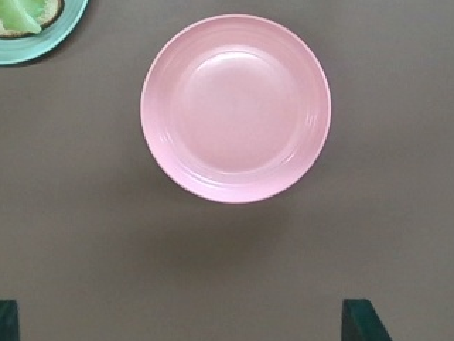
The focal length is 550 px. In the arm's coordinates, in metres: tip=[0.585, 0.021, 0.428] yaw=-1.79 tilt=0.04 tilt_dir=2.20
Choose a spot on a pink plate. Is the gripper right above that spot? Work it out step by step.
Pink plate: at (235, 105)
Spot straight below the gripper: (218, 115)
Error right in the picture ≈ 0.018 m
Error up in the picture ≈ 0.010 m
Picture right, in the arm's axes = (cos(yaw), sin(yaw)) = (cos(-1.79), sin(-1.79)) = (-0.217, -0.976)
Picture up, in the arm's axes = (-sin(yaw), cos(yaw)) = (0.976, -0.217)
Move = error right × picture right + error up × picture up = 0.018 × (-0.217, -0.976) + 0.010 × (0.976, -0.217) = (0.006, -0.020) m
Goal = tip + move = (0.585, 0.021) + (0.006, -0.020) = (0.591, 0.001) m
Length of the move = √(0.006² + (-0.020)²) = 0.021 m
Lined up (within 0.02 m)? 0.021 ≥ 0.02, so no
